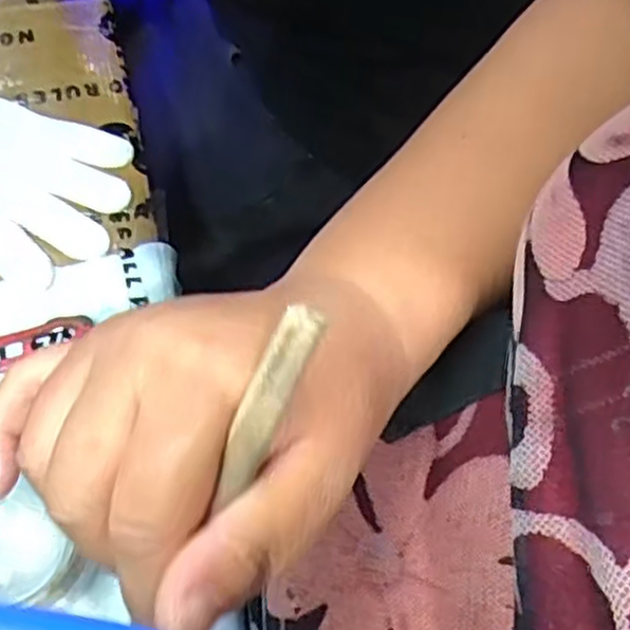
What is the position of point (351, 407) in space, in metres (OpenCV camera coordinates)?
(0.010, 0.026, 0.217)

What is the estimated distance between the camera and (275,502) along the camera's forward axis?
0.636 feet

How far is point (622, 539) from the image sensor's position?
17.2cm

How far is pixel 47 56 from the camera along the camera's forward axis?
559mm

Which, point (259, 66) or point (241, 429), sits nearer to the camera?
point (241, 429)

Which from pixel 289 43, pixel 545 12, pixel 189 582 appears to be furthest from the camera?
pixel 289 43

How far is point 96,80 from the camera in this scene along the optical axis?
22.00 inches

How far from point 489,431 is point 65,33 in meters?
0.469

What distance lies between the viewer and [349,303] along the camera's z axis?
9.40 inches

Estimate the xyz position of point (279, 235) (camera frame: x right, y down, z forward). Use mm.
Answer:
(-35, -77, 747)

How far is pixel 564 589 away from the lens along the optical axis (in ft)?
0.599

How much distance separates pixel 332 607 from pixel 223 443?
4.59 inches

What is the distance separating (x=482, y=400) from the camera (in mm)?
268

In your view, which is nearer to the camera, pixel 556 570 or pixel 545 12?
pixel 556 570

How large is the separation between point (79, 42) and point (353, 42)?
23.4 centimetres

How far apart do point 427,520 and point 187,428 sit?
0.109 meters

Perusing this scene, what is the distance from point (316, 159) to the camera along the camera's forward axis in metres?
0.717

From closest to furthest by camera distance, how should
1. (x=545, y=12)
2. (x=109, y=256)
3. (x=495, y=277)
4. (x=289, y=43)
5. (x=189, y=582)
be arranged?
1. (x=189, y=582)
2. (x=495, y=277)
3. (x=545, y=12)
4. (x=109, y=256)
5. (x=289, y=43)

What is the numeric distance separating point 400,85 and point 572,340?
54.2 cm

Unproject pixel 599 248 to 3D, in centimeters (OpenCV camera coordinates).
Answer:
(7.3, -1.7, 20.6)

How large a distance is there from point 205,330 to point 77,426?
0.134 feet

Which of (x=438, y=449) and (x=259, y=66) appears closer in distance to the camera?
(x=438, y=449)

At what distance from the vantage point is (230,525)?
0.613 feet
